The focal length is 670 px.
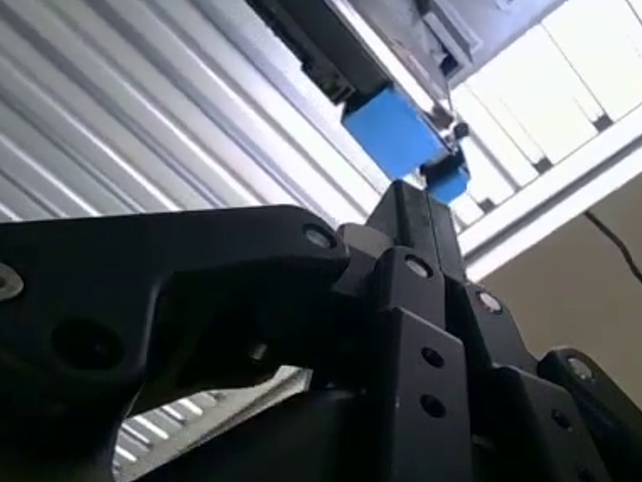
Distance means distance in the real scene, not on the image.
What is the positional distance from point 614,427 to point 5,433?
0.08m

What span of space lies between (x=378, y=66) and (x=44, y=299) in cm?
14.0

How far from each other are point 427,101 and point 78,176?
0.27m

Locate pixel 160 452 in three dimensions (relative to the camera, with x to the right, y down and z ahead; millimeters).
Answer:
(-123, 164, 530)

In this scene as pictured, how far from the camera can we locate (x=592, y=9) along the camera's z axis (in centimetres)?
32.2

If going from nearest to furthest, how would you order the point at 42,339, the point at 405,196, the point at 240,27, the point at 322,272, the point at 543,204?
the point at 42,339
the point at 322,272
the point at 405,196
the point at 240,27
the point at 543,204

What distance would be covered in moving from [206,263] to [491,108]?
294 millimetres

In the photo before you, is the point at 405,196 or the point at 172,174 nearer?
the point at 405,196

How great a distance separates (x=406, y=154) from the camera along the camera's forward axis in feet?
0.67

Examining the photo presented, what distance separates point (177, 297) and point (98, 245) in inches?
0.48

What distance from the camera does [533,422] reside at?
0.282ft

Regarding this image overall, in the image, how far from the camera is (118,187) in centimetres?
40.7

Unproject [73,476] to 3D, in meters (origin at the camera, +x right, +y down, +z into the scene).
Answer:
(-0.026, 0.024, 0.072)

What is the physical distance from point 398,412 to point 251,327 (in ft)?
0.11

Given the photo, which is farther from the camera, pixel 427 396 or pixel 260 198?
pixel 260 198

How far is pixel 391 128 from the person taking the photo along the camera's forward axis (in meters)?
0.20

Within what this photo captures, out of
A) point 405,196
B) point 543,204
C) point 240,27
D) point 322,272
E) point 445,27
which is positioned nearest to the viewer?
point 322,272

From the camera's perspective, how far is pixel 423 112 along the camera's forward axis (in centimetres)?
20.1

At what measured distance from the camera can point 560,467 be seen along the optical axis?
7.8 centimetres

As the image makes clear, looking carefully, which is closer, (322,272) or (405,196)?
(322,272)

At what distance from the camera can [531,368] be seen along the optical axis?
0.11 meters

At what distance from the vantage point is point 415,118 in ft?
0.65

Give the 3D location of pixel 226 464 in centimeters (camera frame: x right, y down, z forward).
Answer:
(-1.0, 2.4, 7.1)
